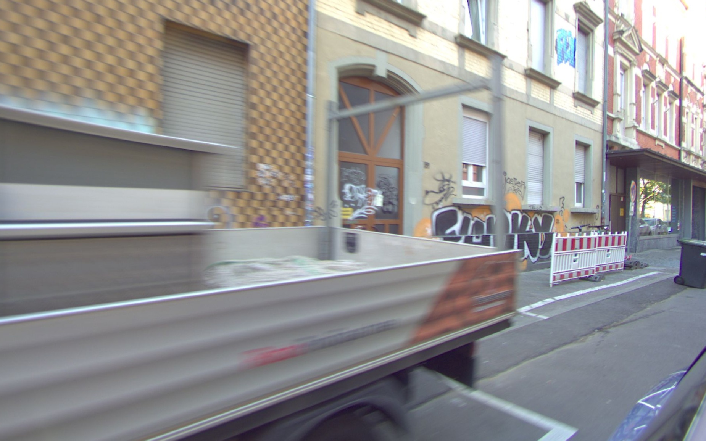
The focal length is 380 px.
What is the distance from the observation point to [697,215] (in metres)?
22.3

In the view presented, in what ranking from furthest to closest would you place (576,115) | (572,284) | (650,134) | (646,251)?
(650,134) → (646,251) → (576,115) → (572,284)

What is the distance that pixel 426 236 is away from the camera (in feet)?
9.98

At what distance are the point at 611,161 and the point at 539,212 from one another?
528 cm

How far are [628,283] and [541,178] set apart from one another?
3546 millimetres

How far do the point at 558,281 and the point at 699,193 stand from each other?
21015mm

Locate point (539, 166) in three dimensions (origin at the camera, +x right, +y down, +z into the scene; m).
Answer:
(5.27, -1.50, 10.87)

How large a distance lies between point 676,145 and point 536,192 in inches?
537

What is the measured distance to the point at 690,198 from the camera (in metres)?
19.9

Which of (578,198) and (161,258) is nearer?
(161,258)

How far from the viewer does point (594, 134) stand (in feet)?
41.8

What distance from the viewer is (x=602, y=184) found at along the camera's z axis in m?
13.2

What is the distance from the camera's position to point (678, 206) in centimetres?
2017

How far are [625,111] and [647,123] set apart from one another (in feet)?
9.15

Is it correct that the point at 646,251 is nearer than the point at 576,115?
No

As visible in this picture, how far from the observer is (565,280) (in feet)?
27.4

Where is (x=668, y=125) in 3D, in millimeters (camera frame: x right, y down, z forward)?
(14802, -4297, 18081)

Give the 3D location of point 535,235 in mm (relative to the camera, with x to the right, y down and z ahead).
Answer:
(4733, 377, 9976)

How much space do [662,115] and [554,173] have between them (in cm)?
1164

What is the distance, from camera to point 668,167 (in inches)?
645

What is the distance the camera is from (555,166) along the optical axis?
1107 cm

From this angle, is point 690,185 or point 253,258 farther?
point 690,185

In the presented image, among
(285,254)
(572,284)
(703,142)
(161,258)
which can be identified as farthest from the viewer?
(703,142)
